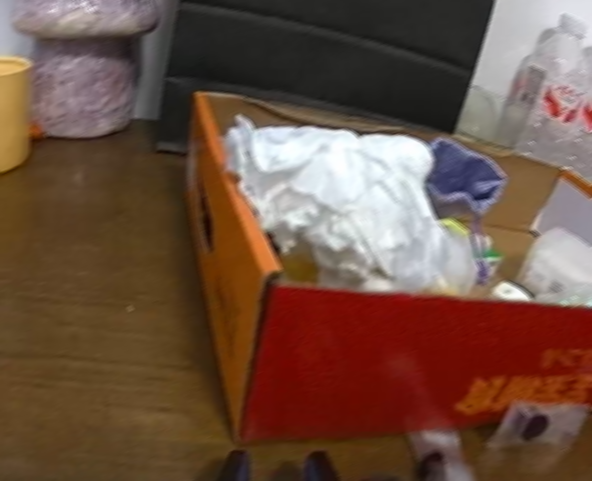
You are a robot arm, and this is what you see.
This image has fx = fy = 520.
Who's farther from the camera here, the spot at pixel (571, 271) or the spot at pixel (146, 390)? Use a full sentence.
Depth comparison of the spot at pixel (571, 271) and the spot at pixel (146, 390): the farther is the spot at pixel (571, 271).
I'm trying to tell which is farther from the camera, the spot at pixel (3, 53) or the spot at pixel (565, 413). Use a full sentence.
In terms of distance to the camera, between the spot at pixel (3, 53) and the spot at pixel (565, 413) the larger belongs to the spot at pixel (3, 53).
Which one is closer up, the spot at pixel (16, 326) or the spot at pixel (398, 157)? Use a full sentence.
Looking at the spot at pixel (16, 326) and the spot at pixel (398, 157), what sits nearer the lens is the spot at pixel (398, 157).
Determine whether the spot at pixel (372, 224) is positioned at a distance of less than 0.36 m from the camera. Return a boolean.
true
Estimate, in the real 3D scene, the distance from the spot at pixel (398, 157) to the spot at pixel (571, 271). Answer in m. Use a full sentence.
A straight line from the spot at pixel (398, 157) to the spot at pixel (571, 271) would be 0.202 m long.
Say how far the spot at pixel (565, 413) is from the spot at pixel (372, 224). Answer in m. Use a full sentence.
The estimated distance from the spot at pixel (372, 224) to the spot at pixel (565, 413) is 0.132 m.
